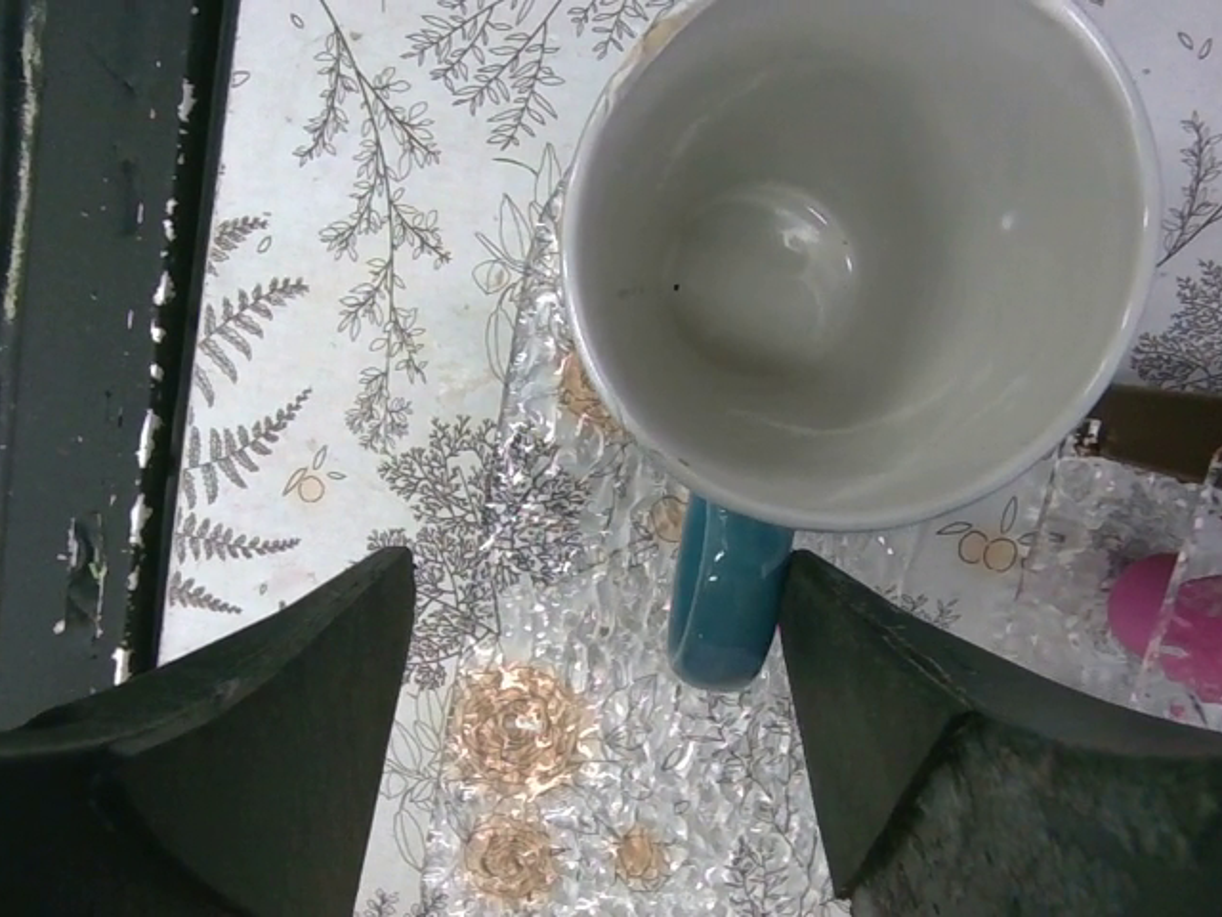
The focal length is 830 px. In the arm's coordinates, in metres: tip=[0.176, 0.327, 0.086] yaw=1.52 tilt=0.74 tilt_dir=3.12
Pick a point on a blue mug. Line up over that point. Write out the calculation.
Blue mug: pixel (862, 201)
Going straight down, the gripper lands at: (606, 495)
Offset right in the image ≈ 0.047 m
Offset up in the image ≈ 0.063 m
Image right, in the arm's axes = (cos(yaw), sin(yaw)) = (cos(1.52), sin(1.52)) = (0.051, 0.999)
Image up, in the arm's axes = (-sin(yaw), cos(yaw)) = (-0.999, 0.051)
Move = offset right × image right + offset up × image up = 0.047 × (0.051, 0.999) + 0.063 × (-0.999, 0.051) = (-0.061, 0.050) m
Goal = tip + move = (0.176, 0.327) + (-0.061, 0.050) = (0.115, 0.377) m
Distance to move = √((-0.061)² + 0.050²) = 0.079 m
Lined up before moving (within 0.02 m)? 0.079 ≥ 0.02, so no
